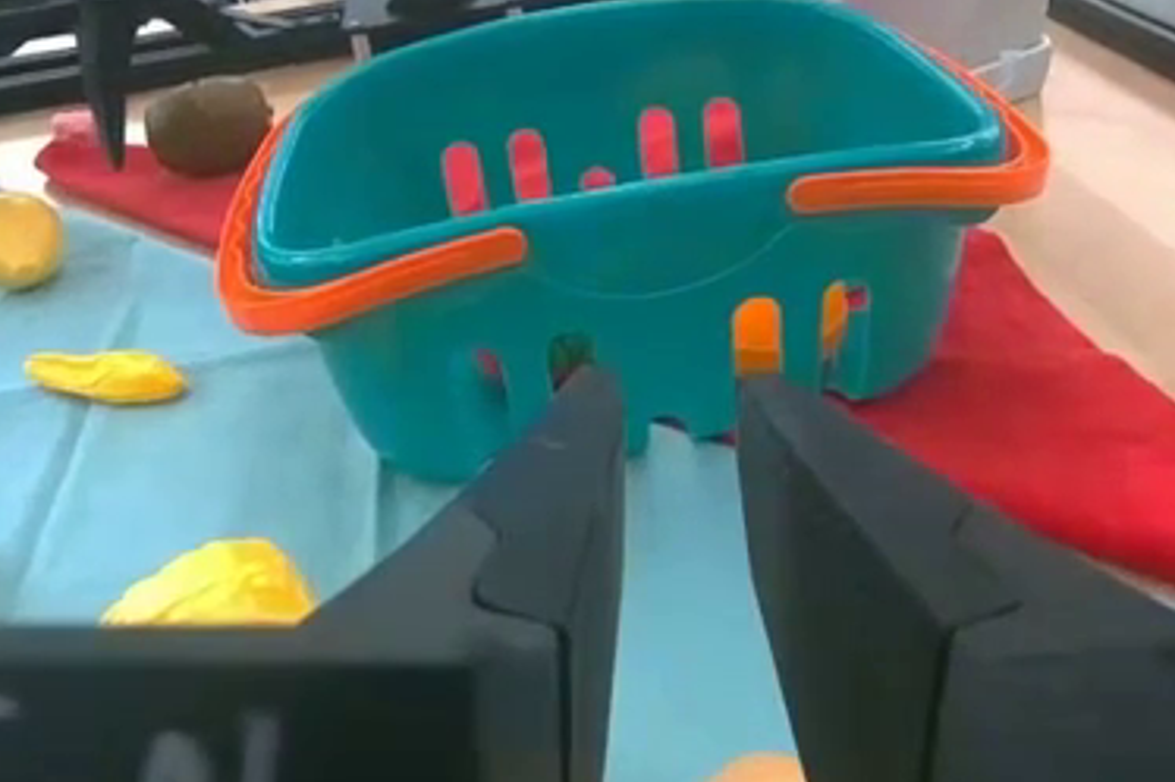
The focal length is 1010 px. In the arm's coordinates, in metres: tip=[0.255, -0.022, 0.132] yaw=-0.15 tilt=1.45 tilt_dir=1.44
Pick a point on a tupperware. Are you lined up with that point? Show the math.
Tupperware: at (614, 233)
Spot straight below the gripper: below the picture
Offset right in the picture ≈ -0.014 m
Offset up in the picture ≈ 0.144 m
Picture right, in the arm's axes = (cos(yaw), sin(yaw)) = (cos(-0.15), sin(-0.15)) = (0.989, -0.149)
Picture up, in the arm's axes = (-sin(yaw), cos(yaw)) = (0.149, 0.989)
Move = offset right × picture right + offset up × picture up = -0.014 × (0.989, -0.149) + 0.144 × (0.149, 0.989) = (0.008, 0.145) m
New position = tip + move = (0.255, -0.022) + (0.008, 0.145) = (0.263, 0.123) m
Distance to move = √(0.008² + 0.145²) = 0.145 m
Lined up (within 0.02 m)? 0.145 ≥ 0.02, so no
